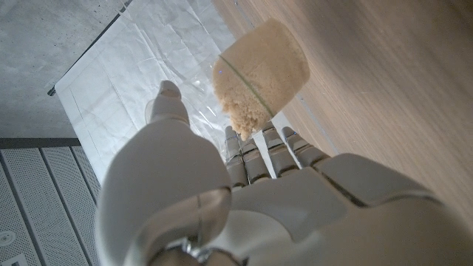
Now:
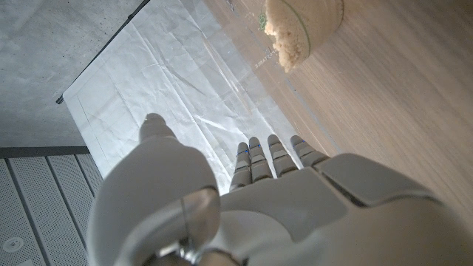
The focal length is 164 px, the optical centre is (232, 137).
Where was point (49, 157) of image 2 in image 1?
[43, 149]
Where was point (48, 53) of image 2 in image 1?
[38, 41]
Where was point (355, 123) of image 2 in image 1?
[373, 149]
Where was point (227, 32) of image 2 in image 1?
[229, 27]
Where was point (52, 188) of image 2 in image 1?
[46, 180]
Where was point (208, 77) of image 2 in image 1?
[208, 75]
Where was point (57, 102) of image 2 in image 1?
[49, 94]
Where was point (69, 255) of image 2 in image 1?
[63, 249]
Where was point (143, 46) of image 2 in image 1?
[140, 38]
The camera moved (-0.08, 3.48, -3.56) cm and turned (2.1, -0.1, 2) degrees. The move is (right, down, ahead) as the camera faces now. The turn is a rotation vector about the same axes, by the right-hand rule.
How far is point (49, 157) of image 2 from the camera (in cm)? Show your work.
Match in image 1: (43, 149)
Lens distortion: small
Corrected for the turn = (43, 149) rotated by (-2.1, 0.1, -2) degrees = (44, 162)
Disparity in x = 44 − 49 = -5 px, too small to triangulate
Estimated depth ≈ 127.7 cm
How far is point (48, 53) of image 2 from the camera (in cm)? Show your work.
Match in image 1: (38, 41)
Lens distortion: small, but non-square pixels can throw off triangulation
Estimated depth ≈ 83.6 cm
